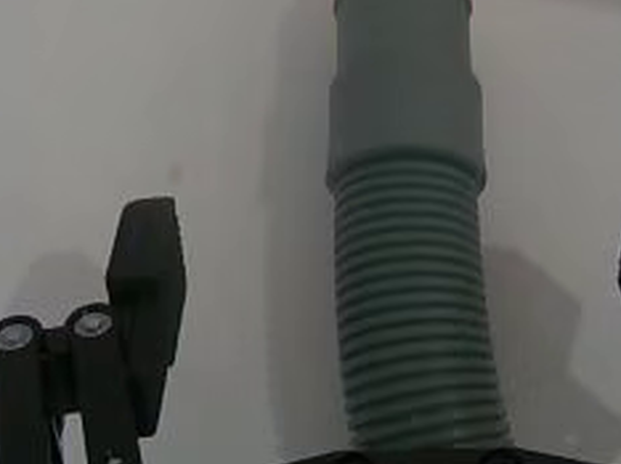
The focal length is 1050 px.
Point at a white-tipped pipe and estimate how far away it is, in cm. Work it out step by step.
Pixel: (417, 332)
Edges: (331, 161), (481, 148)
Apparent span = sqrt((481 - 331)^2 + (161 - 148)^2) = 151 px
Real span ≈ 2.4 cm
Distance from the camera = focal length * real span / apparent span = 1050 * 2.4 / 151 = 16.7 cm
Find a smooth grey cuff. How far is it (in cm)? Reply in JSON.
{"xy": [402, 67], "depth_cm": 17.6}
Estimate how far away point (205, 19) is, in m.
0.21
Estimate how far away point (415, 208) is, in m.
0.16
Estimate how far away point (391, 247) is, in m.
0.16
